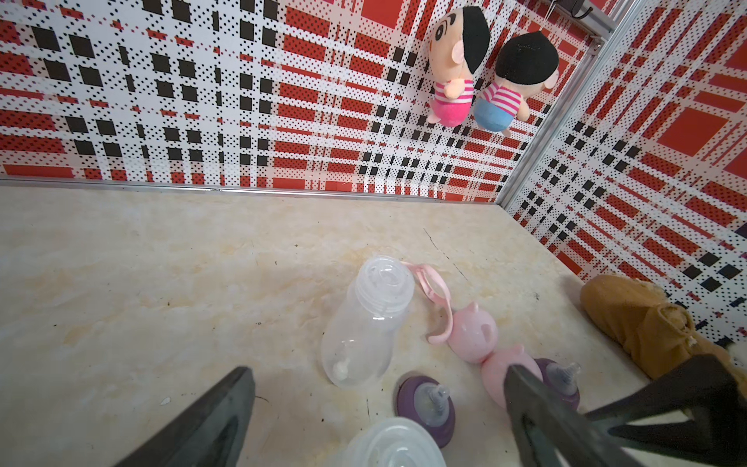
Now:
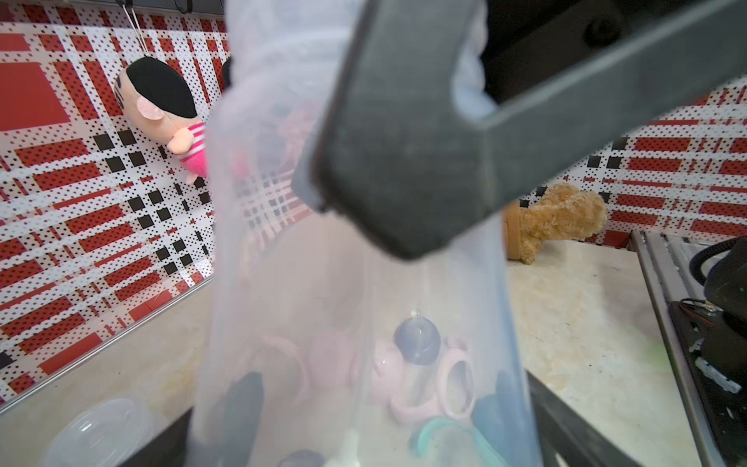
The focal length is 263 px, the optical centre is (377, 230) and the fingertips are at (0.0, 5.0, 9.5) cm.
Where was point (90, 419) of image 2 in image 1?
[386, 264]
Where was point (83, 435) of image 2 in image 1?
[383, 272]
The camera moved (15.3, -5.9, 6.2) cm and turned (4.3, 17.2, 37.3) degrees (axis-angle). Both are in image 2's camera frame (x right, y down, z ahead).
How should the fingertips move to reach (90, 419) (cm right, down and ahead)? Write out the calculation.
Match in image 1: (386, 264)
Lens distortion: small
Without the rotation = (386, 264) rotated by (-4.3, -17.2, -37.3) degrees = (337, 297)
Parallax in x = 337 − 90 = 247 px
Pixels from centre = 337 − 377 = -40 px
Depth = (focal length × move right − pixels from centre × move ahead) ÷ parallax = (263 × 15.3 − (-40) × 6.2) ÷ 247 = (4023.9 − (-248)) ÷ 247 = 4271.9 ÷ 247 = 17.3 cm
Right of the camera ≈ -19.0 cm
Down from the camera ≈ 11.6 cm
Offset = (right, down, depth) − fingertips = (-19.0, 11.6, 17.3) − (0.0, 5.0, 9.5) = (-19.0, 6.6, 7.8) cm
Between the fingers? no
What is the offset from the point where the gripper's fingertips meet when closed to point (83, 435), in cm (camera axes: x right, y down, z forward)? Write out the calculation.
Match in image 1: (383, 272)
Lens distortion: small
Without the rotation = (383, 272) rotated by (-4.3, -17.2, -37.3) degrees = (340, 305)
Parallax in x = 340 − 83 = 257 px
Pixels from centre = 340 − 377 = -37 px
Depth = (focal length × move right − pixels from centre × move ahead) ÷ parallax = (263 × 15.3 − (-37) × 6.2) ÷ 257 = (4023.9 − (-229.4)) ÷ 257 = 4253.3 ÷ 257 = 16.5 cm
Right of the camera ≈ -18.5 cm
Down from the camera ≈ 12.0 cm
Offset = (right, down, depth) − fingertips = (-18.5, 12.0, 16.5) − (0.0, 5.0, 9.5) = (-18.5, 7.0, 7.0) cm
Between the fingers? no
